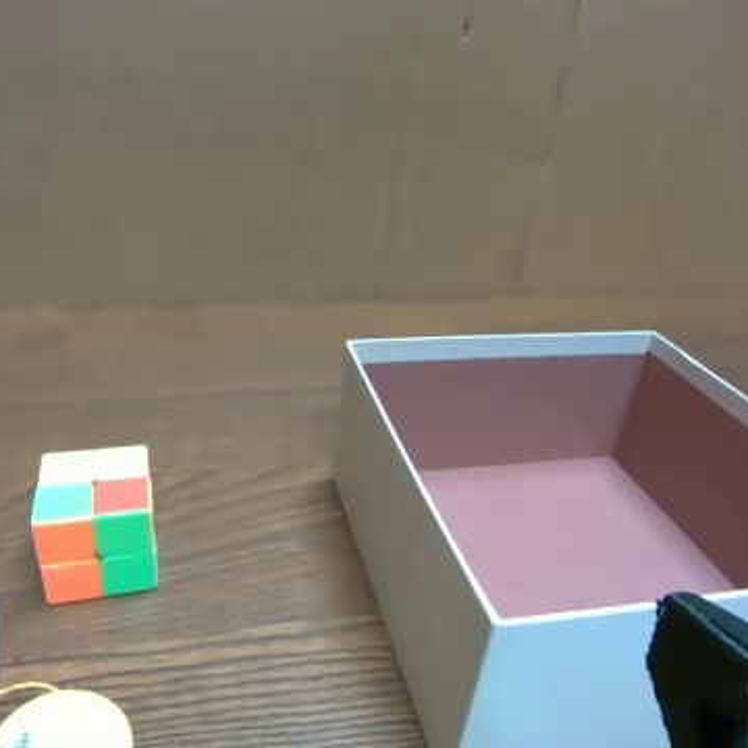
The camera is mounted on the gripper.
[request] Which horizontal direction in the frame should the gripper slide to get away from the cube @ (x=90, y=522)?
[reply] right
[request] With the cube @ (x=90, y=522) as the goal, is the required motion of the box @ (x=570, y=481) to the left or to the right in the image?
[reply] left
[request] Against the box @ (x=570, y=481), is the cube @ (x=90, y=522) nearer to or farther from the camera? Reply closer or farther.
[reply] closer
